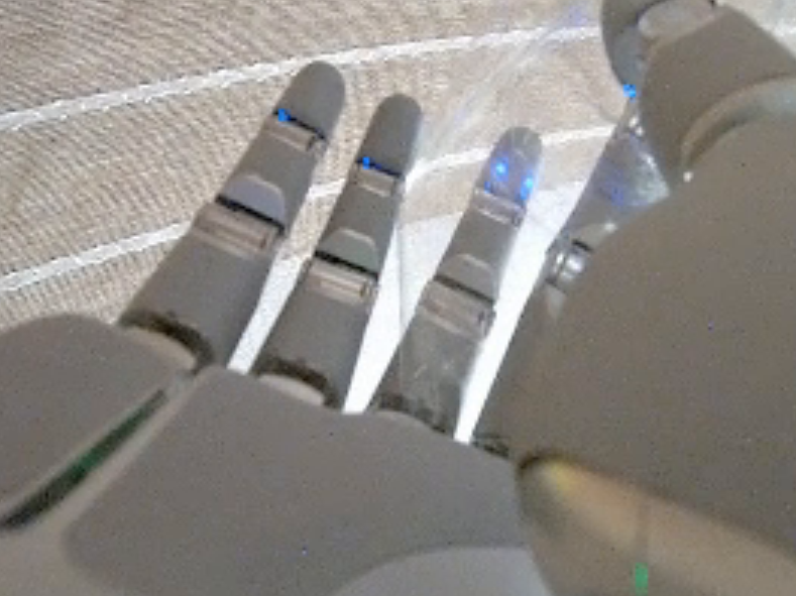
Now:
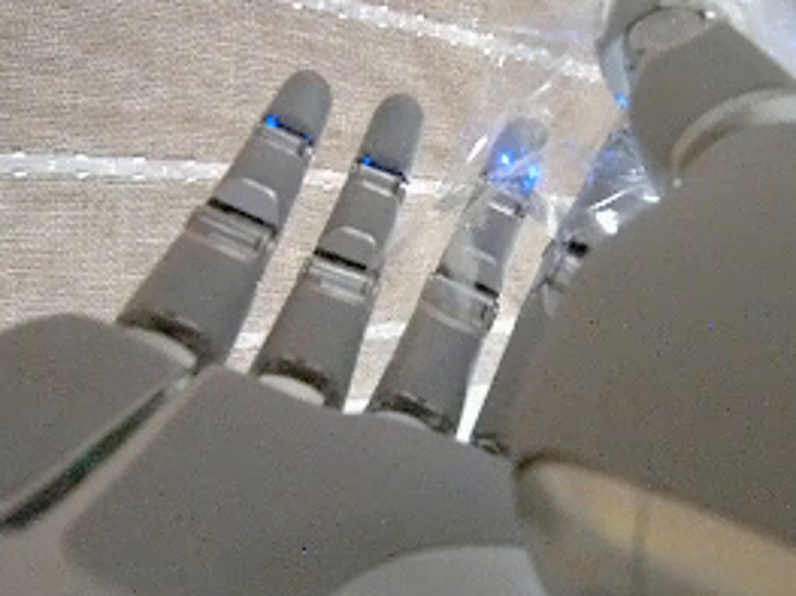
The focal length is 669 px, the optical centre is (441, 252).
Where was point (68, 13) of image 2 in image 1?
out of view
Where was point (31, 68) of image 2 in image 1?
out of view
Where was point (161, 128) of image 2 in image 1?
[362, 24]
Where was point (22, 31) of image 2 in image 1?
out of view
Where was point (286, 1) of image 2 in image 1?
out of view
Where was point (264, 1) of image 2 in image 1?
out of view
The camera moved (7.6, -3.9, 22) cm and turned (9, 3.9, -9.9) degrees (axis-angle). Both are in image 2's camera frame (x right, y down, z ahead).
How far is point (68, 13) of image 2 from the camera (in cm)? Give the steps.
In image 1: out of view, so can't triangulate
Estimated depth ≈ 34.6 cm
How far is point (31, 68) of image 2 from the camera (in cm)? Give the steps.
In image 1: out of view, so can't triangulate
Estimated depth ≈ 34.3 cm
